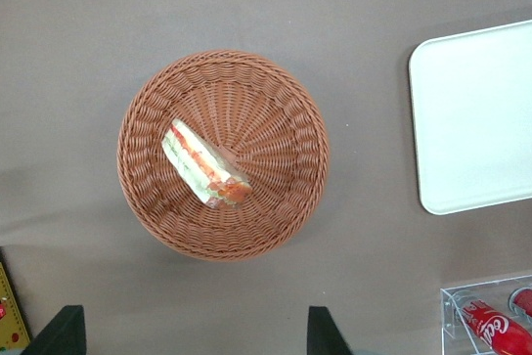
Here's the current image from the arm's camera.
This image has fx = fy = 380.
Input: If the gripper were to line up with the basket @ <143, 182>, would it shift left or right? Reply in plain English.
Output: Relative to the end effector, the basket @ <143, 182> falls on the left.
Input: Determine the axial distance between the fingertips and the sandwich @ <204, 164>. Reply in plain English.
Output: The along-axis distance from the fingertips to the sandwich @ <204, 164> works out to 320 mm.
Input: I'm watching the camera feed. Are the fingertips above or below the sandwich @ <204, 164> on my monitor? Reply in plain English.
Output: The fingertips appear below the sandwich @ <204, 164> in the image.
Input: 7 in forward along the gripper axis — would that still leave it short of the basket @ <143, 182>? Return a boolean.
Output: true
